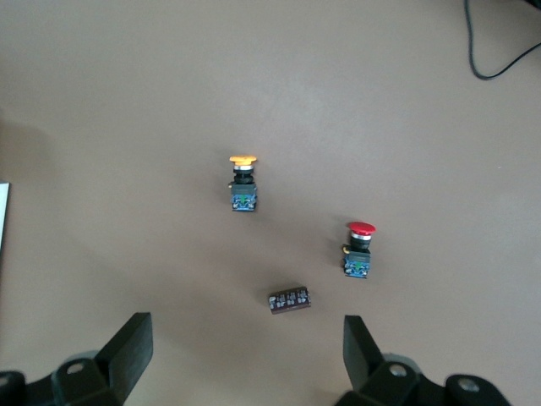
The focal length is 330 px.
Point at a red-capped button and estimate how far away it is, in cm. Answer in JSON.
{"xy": [363, 228], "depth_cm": 47.7}
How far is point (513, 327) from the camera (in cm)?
50.8
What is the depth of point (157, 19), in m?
0.473
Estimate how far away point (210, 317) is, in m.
0.538
